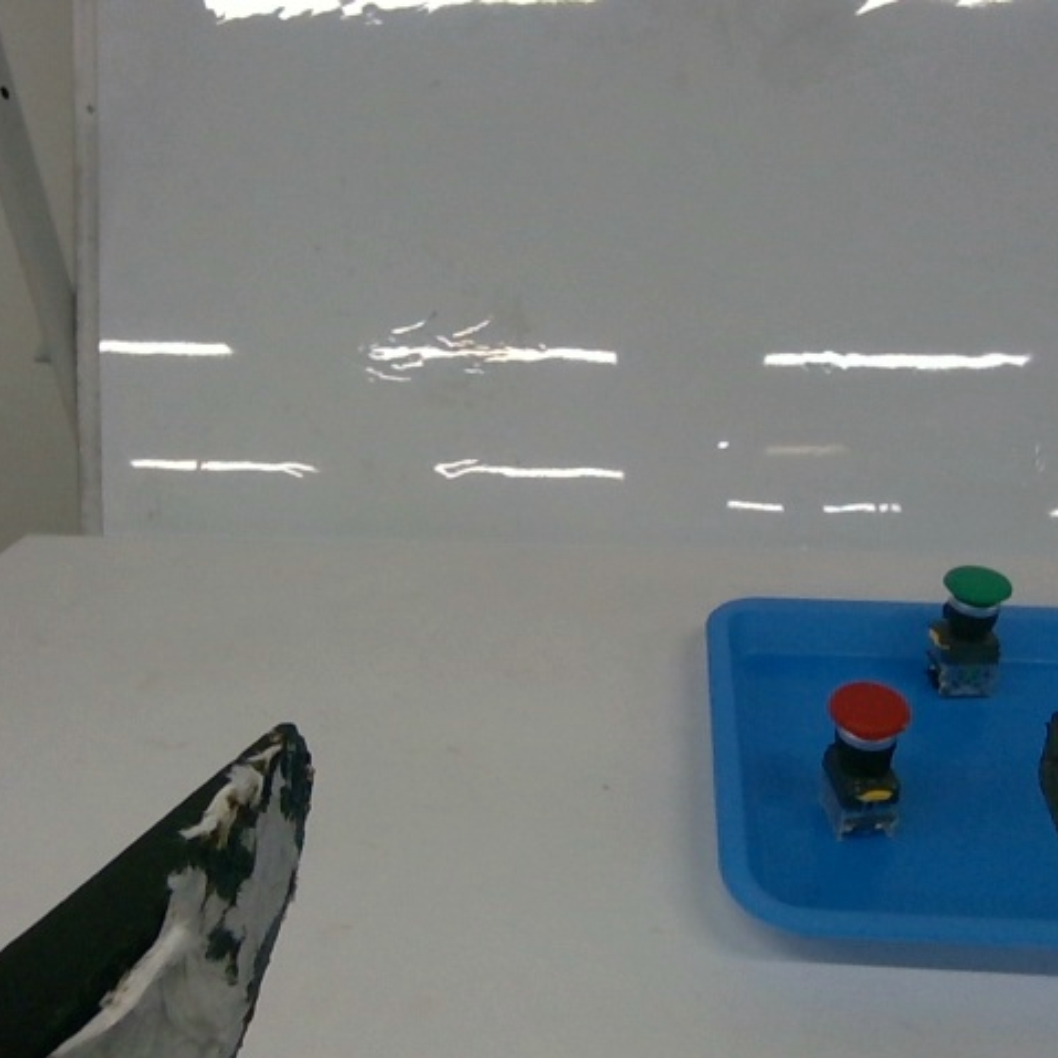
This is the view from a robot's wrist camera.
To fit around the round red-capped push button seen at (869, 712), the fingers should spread 1.5 inches.
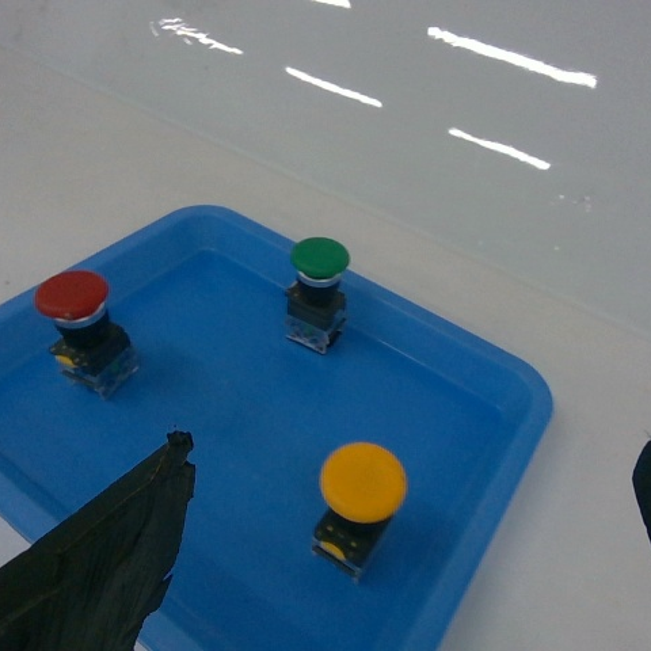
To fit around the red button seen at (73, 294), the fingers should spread 1.5 inches.
